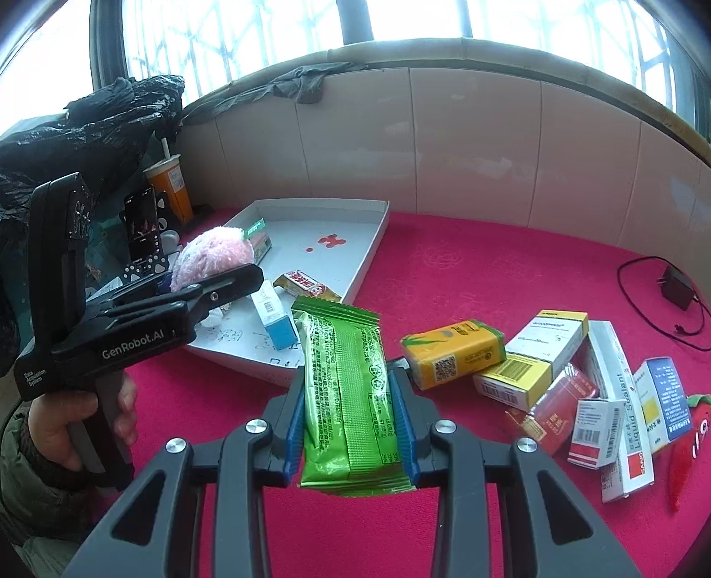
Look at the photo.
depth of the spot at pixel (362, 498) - 150 millimetres
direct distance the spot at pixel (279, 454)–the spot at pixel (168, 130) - 674 millimetres
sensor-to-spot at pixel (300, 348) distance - 259 millimetres
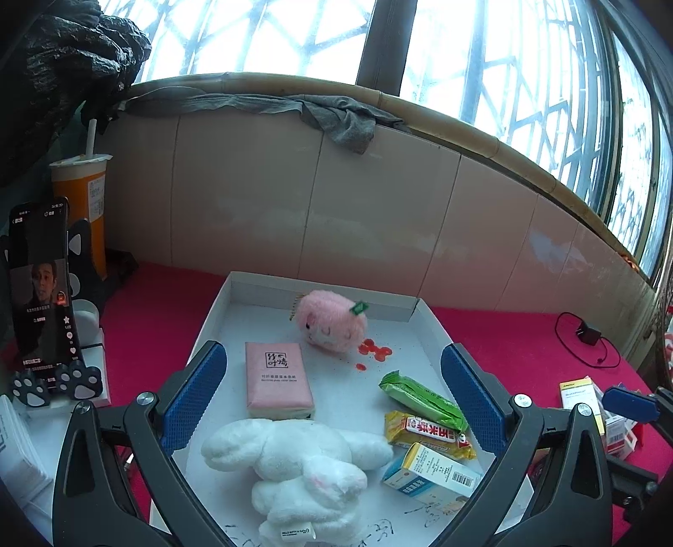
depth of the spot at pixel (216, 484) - 119 millimetres
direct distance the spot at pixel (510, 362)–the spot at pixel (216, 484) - 392 millimetres
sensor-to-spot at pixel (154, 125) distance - 246 millimetres
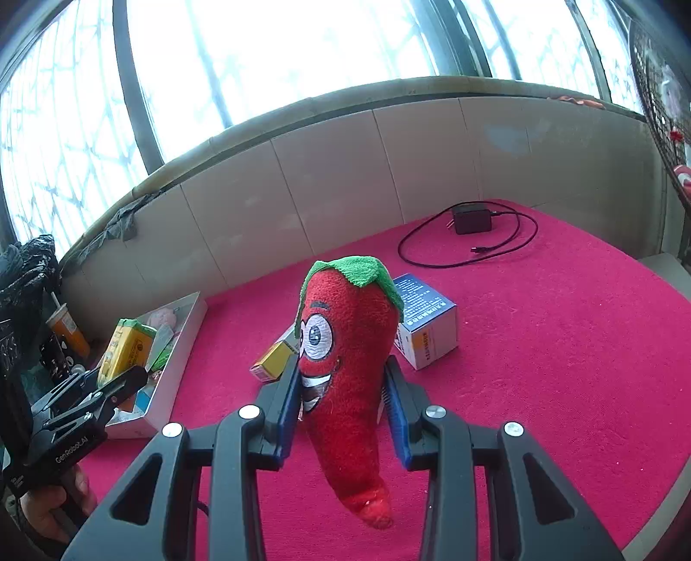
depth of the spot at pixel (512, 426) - 61 millimetres
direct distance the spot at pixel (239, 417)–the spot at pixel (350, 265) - 71 millimetres
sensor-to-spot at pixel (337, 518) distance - 141 millimetres
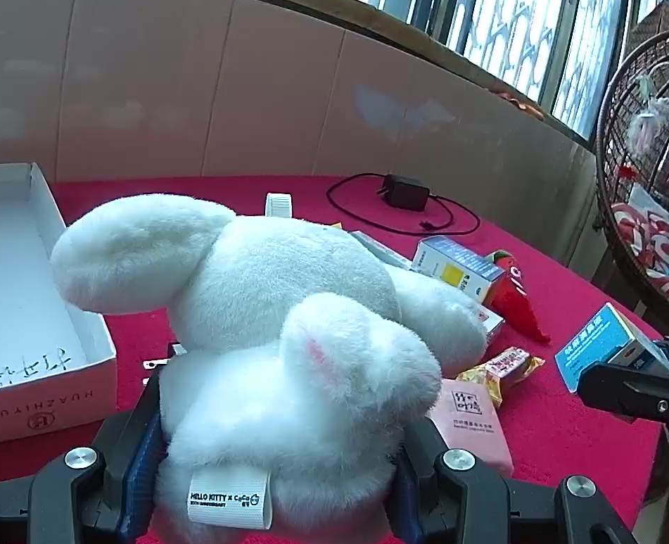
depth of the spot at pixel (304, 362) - 78 millimetres
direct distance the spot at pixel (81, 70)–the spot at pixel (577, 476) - 518 millimetres
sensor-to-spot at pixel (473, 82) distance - 977 millimetres
